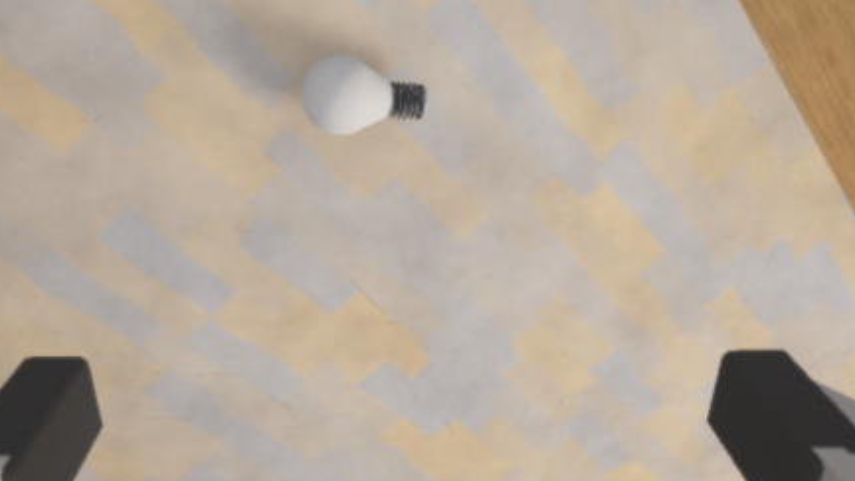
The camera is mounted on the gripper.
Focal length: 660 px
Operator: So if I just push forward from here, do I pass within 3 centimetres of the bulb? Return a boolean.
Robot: true
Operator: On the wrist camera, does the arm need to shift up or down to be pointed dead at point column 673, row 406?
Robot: down
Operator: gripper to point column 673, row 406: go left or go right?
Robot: right
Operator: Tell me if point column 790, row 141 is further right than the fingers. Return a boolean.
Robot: true
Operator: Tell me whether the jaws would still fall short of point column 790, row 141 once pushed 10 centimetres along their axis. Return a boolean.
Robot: true
